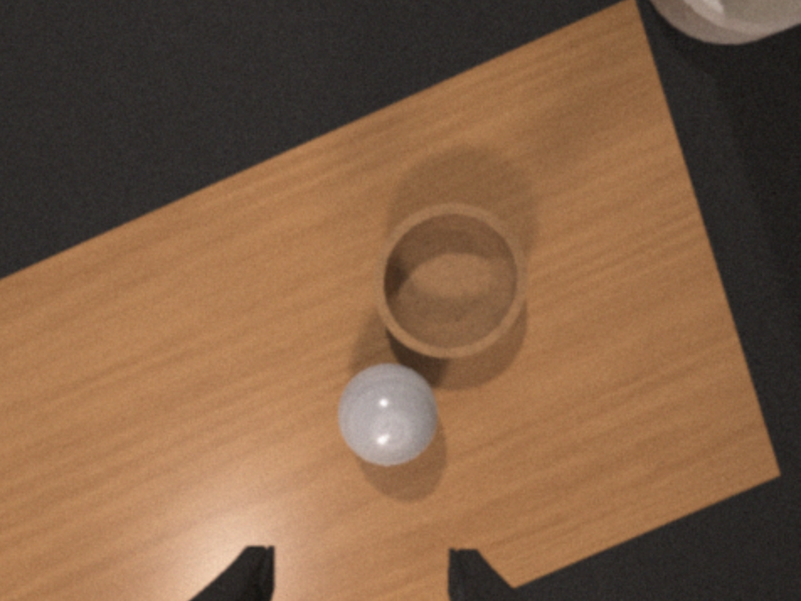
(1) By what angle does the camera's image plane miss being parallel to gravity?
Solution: 79 deg
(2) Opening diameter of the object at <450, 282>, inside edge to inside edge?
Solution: 2.2 inches
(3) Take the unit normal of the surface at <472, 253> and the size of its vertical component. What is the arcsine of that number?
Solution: 89 deg
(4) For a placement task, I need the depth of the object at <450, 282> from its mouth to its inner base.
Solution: 0.7 inches
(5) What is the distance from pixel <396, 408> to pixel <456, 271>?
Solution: 2.7 inches
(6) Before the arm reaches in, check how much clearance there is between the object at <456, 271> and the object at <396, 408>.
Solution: 0.3 inches
